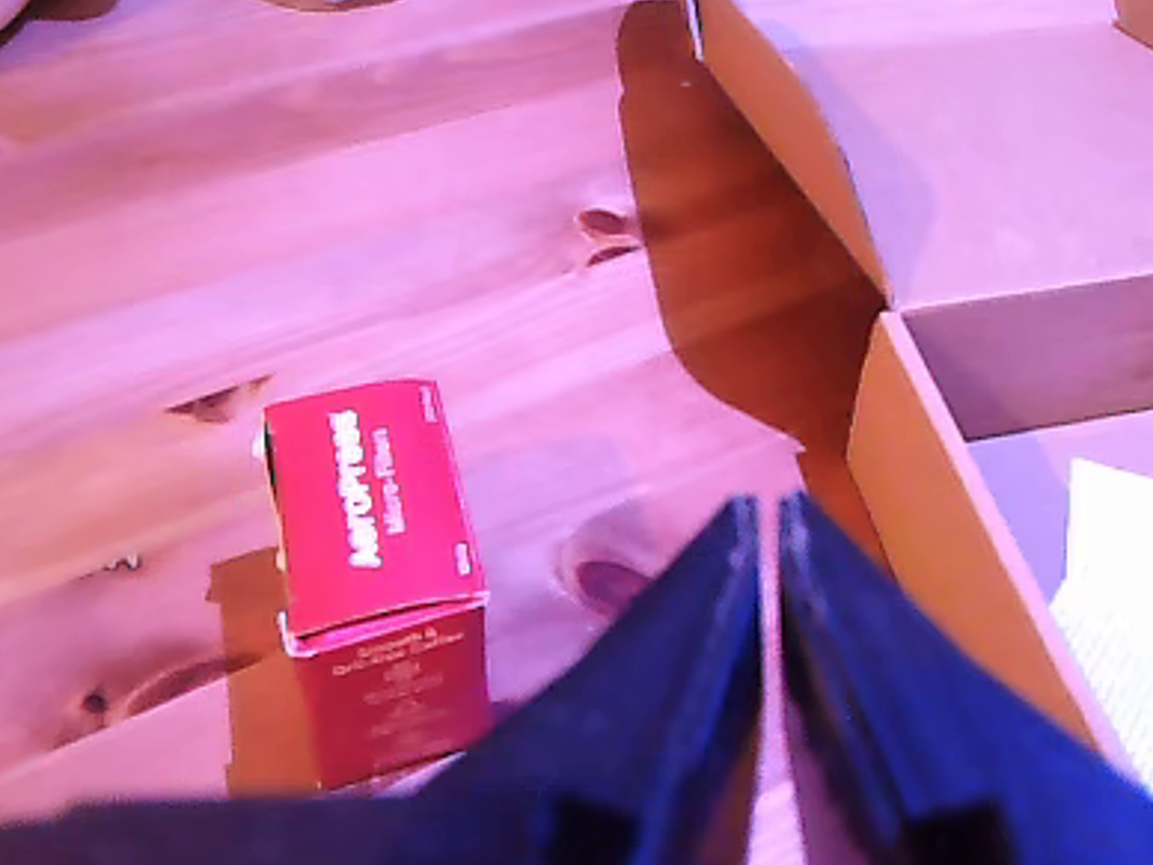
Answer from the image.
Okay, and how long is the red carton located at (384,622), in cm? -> 9.2 centimetres
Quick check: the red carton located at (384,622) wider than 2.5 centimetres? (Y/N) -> Y
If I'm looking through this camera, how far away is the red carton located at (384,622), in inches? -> 11.3 inches
